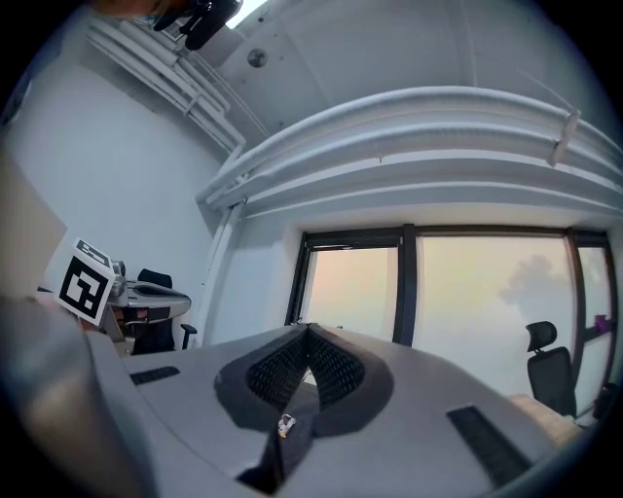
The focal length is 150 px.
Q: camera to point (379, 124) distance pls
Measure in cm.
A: Its depth is about 95.7 cm.
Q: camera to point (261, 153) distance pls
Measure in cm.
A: Its depth is about 79.7 cm.
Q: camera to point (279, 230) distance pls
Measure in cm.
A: Its depth is about 122.0 cm.
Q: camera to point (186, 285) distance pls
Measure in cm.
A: Its depth is about 127.9 cm.
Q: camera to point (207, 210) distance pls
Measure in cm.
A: Its depth is about 152.3 cm.
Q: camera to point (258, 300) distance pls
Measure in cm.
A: Its depth is about 108.1 cm.
